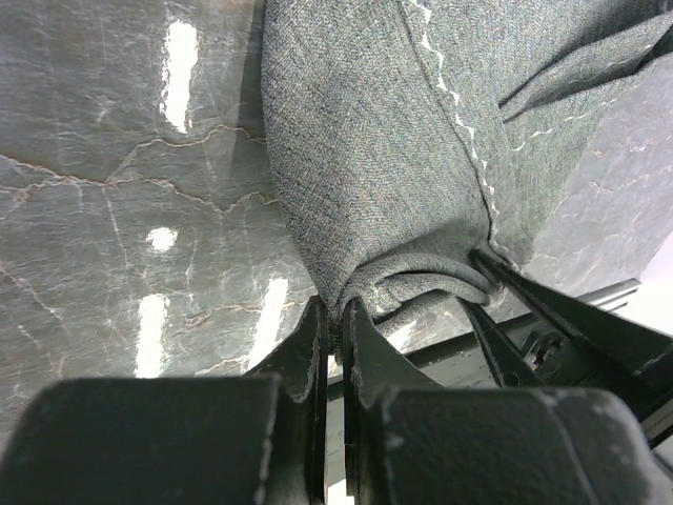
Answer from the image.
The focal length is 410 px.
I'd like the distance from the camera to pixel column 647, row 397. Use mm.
About 160 millimeters
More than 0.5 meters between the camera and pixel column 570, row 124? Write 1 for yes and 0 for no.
0
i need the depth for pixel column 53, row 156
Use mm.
About 108 millimeters
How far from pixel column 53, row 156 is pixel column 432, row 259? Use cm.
About 14.8 centimeters
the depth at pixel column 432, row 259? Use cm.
About 19.2 centimeters
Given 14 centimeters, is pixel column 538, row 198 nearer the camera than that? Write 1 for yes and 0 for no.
0
